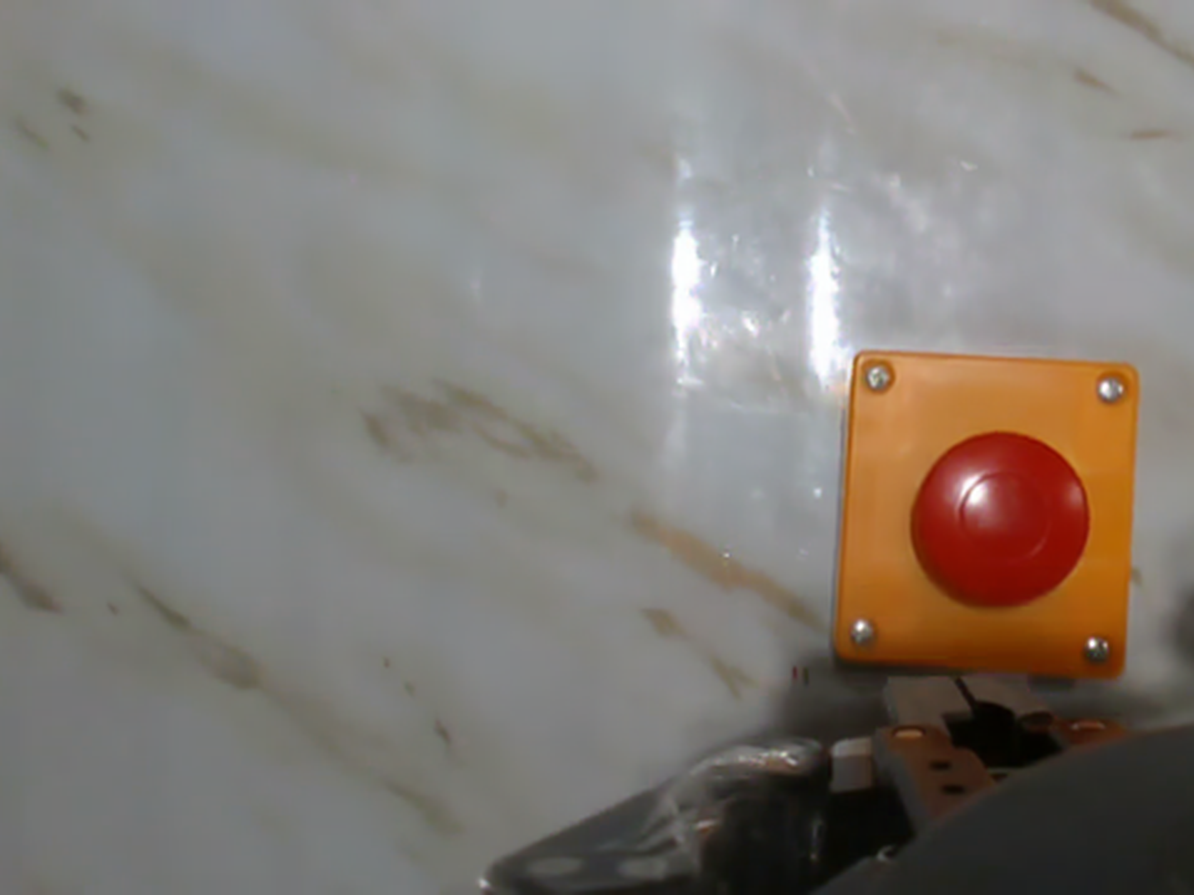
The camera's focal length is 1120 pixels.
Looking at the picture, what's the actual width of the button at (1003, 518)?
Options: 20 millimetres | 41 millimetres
41 millimetres
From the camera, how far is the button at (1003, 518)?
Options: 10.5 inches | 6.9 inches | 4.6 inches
10.5 inches
